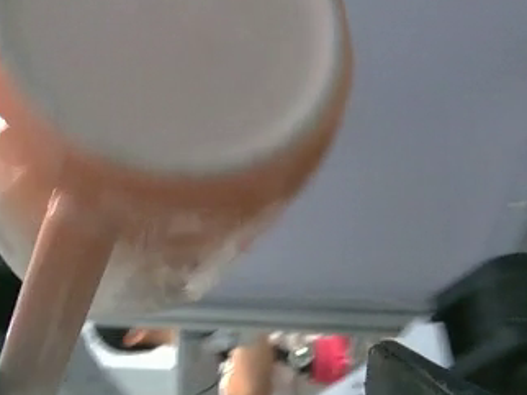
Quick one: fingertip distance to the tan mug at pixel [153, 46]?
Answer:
I estimate 6.7 cm.
